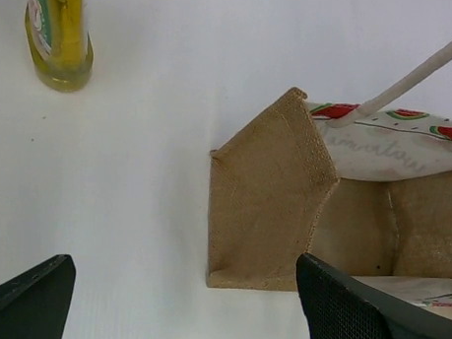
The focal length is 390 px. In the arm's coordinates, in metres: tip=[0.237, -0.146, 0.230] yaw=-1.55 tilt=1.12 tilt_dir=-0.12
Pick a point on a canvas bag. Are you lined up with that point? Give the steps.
Canvas bag: at (283, 203)
Spot straight below the gripper: (120, 286)
Offset right in the picture ≈ 0.113 m
Offset up in the picture ≈ 0.062 m
Picture right, in the arm's axes = (cos(yaw), sin(yaw)) = (cos(-1.55), sin(-1.55)) = (0.021, -1.000)
Picture up, in the arm's axes = (-sin(yaw), cos(yaw)) = (1.000, 0.021)
Move = offset right × picture right + offset up × picture up = 0.113 × (0.021, -1.000) + 0.062 × (1.000, 0.021) = (0.064, -0.112) m
Target = tip + move = (0.237, -0.146) + (0.064, -0.112) = (0.301, -0.258) m
Length of the move = √(0.064² + (-0.112)²) = 0.129 m
Lined up (within 0.02 m)? 0.129 ≥ 0.02, so no
